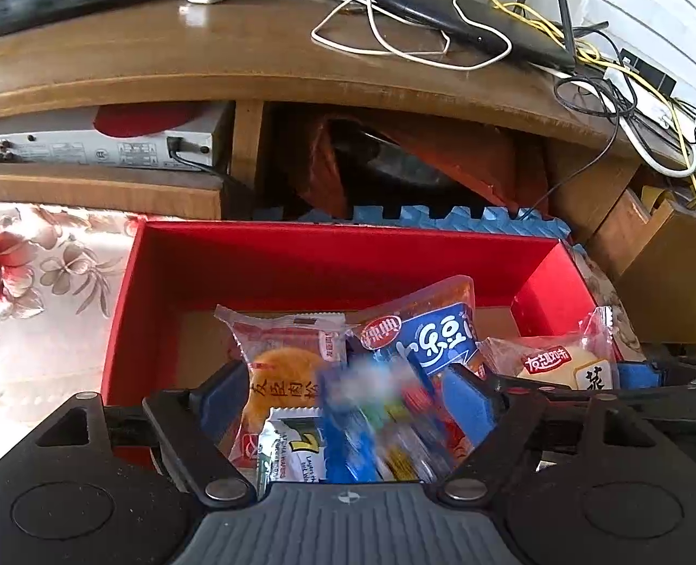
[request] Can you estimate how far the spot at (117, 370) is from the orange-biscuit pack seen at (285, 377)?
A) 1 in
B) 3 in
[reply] B
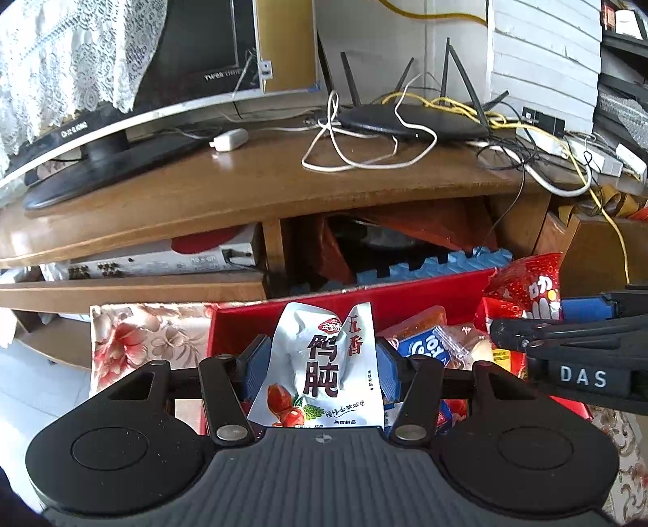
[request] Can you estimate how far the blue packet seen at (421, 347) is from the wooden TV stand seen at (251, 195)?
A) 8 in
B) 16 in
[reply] A
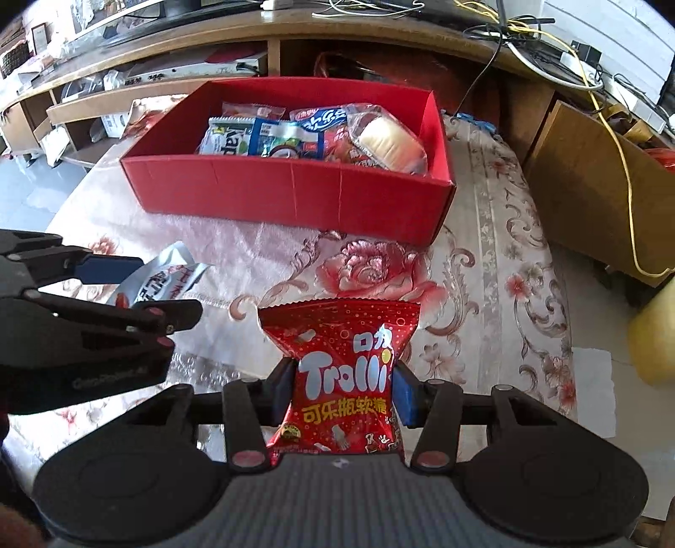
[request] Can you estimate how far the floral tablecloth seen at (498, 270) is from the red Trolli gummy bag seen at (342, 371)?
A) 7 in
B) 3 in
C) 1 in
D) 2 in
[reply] A
